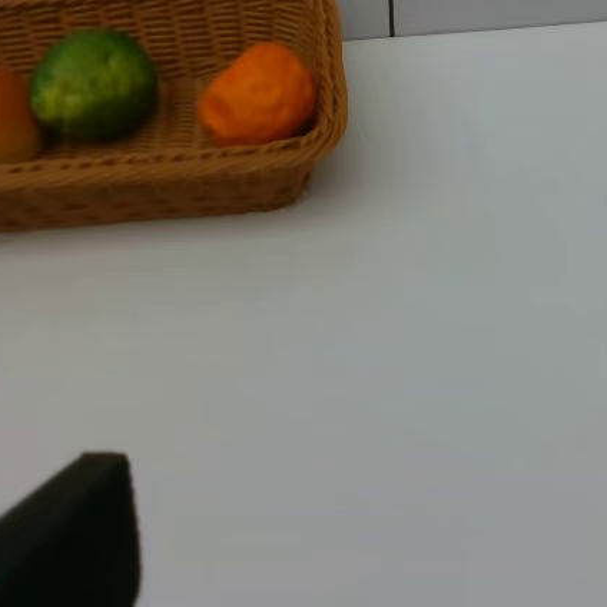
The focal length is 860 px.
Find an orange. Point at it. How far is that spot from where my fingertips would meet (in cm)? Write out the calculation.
Where the fingertips would meet: pixel (434, 491), depth ≈ 12.0 cm
Orange: pixel (258, 102), depth ≈ 51.4 cm
Ahead = object depth - fingertip depth = 51.4 - 12.0 = 39.4 cm
Right of the fingertips ≈ -8.9 cm
Down from the fingertips ≈ -13.0 cm
Distance = √(ahead² + right² + down²) = √(39.4² + (-8.9)² + (-13.0)²) = 42.4 cm
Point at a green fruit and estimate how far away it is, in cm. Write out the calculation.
Pixel: (93, 90)
Edges: (93, 29), (93, 139)
Size in pixels = 139 - 29 = 110 px
Actual size ≈ 7.1 cm
Distance from the camera = focal length · actual size / size in pixels = 860 · 7.1 / 110 = 55.5 cm
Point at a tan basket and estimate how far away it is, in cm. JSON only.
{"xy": [166, 171], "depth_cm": 48.5}
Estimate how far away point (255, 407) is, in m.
0.452
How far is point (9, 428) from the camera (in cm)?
44.8
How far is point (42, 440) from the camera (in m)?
0.442
